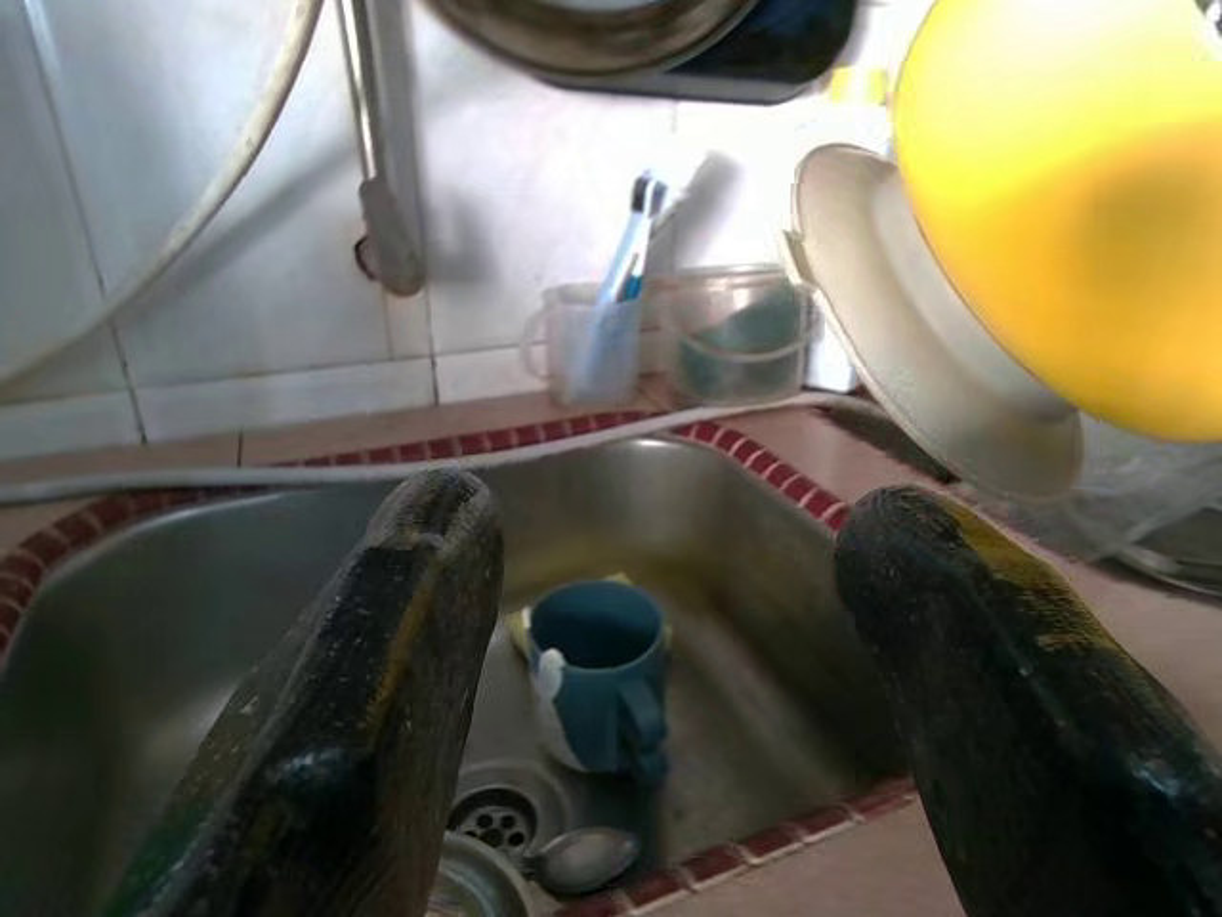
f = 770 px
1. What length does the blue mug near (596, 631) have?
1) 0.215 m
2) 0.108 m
2) 0.108 m
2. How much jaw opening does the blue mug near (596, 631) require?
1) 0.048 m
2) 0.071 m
2) 0.071 m
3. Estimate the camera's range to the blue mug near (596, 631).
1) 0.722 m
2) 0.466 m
2) 0.466 m
